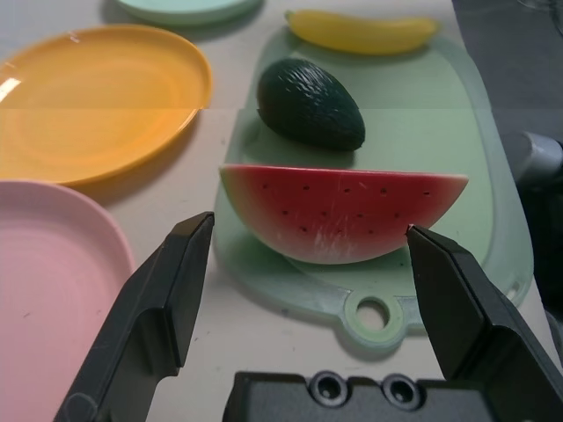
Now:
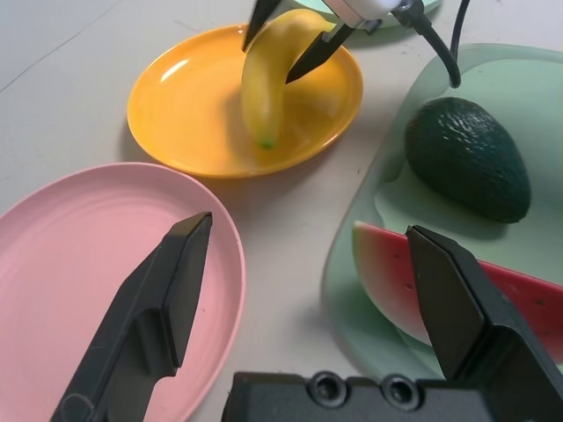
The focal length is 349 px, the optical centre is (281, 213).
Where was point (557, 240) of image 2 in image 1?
[393, 158]
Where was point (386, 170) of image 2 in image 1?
[249, 137]
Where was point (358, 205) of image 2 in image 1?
hidden
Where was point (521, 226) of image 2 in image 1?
[366, 154]
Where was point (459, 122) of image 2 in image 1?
[295, 75]
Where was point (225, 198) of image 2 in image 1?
[96, 198]
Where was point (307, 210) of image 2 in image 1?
[184, 188]
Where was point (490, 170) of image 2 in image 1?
[328, 109]
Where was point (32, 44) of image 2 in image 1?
out of view
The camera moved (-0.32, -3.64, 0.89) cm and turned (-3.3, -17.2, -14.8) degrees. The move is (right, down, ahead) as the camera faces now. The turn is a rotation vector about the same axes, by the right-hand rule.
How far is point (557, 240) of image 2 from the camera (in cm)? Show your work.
Match in image 1: (393, 158)
Lens distortion: small
Without the rotation = (393, 158) rotated by (3.3, 17.2, 14.8) degrees = (542, 177)
Disparity in y = 177 - 240 = -63 px
Pixels from centre = 177 - 213 = -36 px
Depth = (focal length · move down - pixels from centre · move ahead) / disparity = (349 · (-3.64) - (-36) · 0.89) / (-63) = (-1270.36 - (-32.04)) / (-63) = -1238.32 / (-63) = 19.7 cm
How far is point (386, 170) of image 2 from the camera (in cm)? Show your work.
Match in image 1: (249, 137)
Lens distortion: small
Without the rotation = (249, 137) rotated by (3.3, 17.2, 14.8) degrees = (378, 121)
Disparity in y = 121 - 170 = -49 px
Pixels from centre = 121 - 213 = -92 px
Depth = (focal length · move down - pixels from centre · move ahead) / disparity = (349 · (-3.64) - (-92) · 0.89) / (-49) = (-1270.36 - (-81.88)) / (-49) = -1188.48 / (-49) = 24.3 cm
